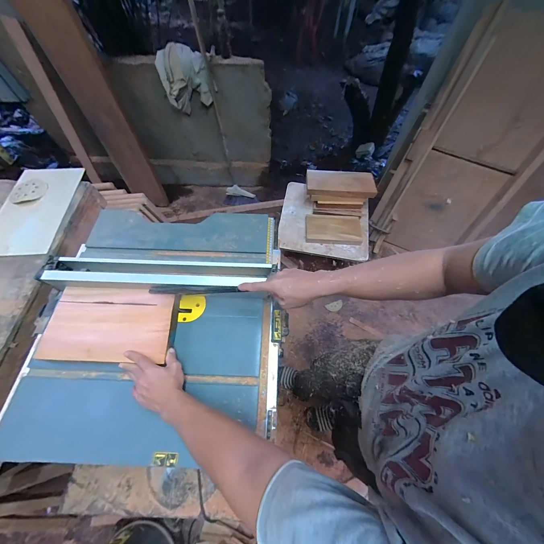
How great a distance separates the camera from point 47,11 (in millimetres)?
1126

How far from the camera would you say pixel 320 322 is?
1.540 metres

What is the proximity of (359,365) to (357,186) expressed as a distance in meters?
1.062

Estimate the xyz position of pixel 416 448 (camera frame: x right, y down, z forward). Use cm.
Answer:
(16.5, 20.2, 27.1)

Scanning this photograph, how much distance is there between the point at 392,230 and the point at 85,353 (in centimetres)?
184.2

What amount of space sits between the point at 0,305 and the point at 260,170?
6.060 feet

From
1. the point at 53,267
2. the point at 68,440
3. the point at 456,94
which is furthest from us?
the point at 456,94

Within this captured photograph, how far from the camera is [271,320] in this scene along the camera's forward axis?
0.633 m

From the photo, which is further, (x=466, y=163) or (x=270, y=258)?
(x=466, y=163)

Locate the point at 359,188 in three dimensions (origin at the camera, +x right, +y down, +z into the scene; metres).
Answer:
(0.491, -0.470, 1.329)

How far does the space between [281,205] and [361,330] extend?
111.9 centimetres

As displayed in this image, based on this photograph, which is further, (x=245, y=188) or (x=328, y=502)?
(x=245, y=188)

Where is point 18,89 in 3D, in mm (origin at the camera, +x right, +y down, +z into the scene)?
(-1783, -1285, 1669)

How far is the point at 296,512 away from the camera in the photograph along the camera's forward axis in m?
0.223

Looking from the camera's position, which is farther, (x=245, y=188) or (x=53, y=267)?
(x=245, y=188)

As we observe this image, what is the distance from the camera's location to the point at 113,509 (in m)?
0.703

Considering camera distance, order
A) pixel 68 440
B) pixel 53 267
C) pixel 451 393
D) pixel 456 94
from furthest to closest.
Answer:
pixel 456 94
pixel 53 267
pixel 68 440
pixel 451 393

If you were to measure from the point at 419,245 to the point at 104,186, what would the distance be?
83.54 inches

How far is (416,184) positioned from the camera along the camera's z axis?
1.623 metres

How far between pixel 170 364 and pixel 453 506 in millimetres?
491

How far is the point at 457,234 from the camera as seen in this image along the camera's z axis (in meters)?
1.712

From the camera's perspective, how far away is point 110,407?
1.764 ft

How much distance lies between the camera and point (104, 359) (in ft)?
1.778
